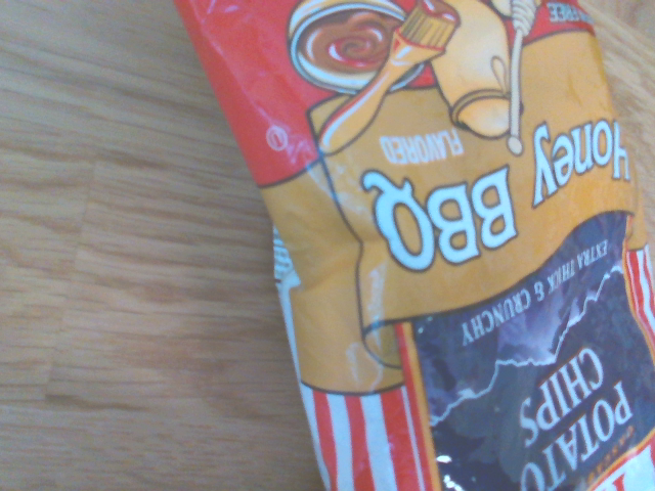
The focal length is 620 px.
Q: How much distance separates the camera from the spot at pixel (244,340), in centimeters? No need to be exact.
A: Around 14 cm.
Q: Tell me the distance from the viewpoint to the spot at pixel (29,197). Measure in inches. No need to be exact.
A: The depth is 5 in.
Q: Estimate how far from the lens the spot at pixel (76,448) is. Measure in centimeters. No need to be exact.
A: 12 cm from the camera.
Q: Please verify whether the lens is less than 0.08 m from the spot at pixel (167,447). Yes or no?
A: no
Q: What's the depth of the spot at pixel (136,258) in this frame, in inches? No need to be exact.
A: Its depth is about 5 in.
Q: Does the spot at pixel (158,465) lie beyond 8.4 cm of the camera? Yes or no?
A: yes
